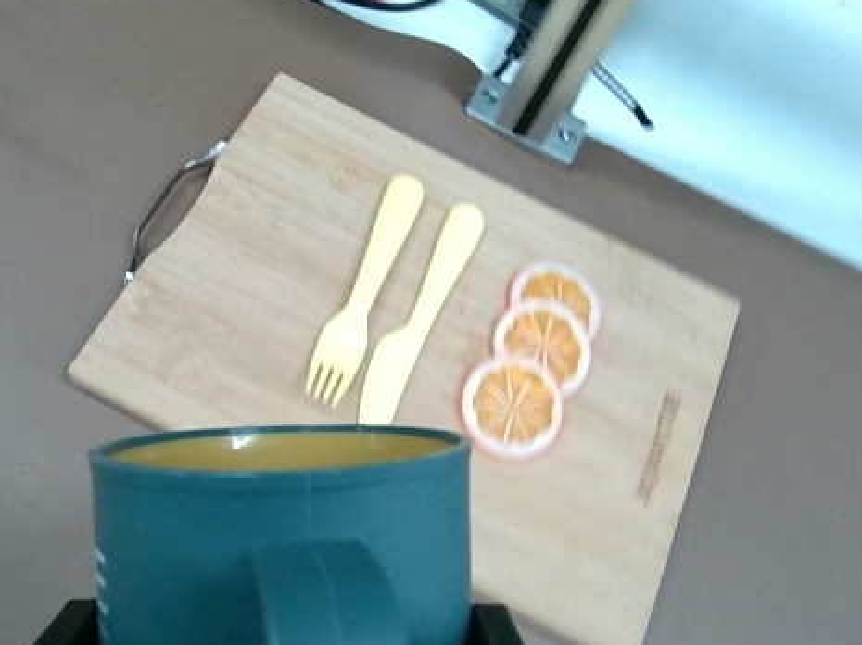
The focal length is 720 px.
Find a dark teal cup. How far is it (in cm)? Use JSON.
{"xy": [282, 568], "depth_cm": 10.7}
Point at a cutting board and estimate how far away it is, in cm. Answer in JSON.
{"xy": [204, 345], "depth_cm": 38.9}
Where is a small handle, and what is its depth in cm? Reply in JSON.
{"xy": [336, 634], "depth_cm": 10.0}
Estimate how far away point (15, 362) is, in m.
0.39
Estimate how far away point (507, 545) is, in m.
0.38
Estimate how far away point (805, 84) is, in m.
0.57
